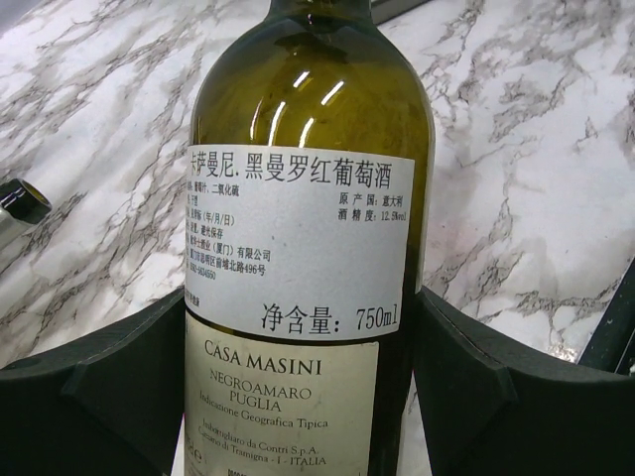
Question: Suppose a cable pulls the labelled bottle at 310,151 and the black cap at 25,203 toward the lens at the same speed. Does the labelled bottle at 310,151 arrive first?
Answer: yes

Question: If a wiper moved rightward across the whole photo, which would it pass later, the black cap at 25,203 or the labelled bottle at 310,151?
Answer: the labelled bottle

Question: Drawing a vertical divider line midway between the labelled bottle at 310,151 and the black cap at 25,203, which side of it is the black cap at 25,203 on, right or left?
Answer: left

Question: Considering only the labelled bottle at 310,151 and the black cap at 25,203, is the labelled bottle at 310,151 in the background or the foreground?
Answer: the foreground

